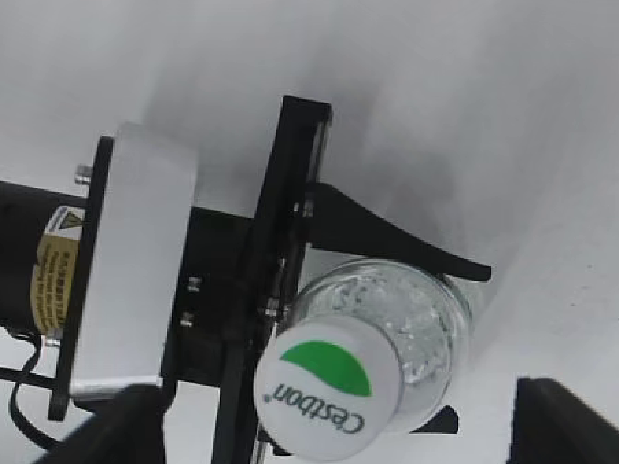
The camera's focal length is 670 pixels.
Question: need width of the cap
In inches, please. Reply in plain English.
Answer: The cap measures 1.3 inches across.

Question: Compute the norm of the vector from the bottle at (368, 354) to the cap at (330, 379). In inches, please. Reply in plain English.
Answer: The straight-line distance between the bottle at (368, 354) and the cap at (330, 379) is 0.4 inches.

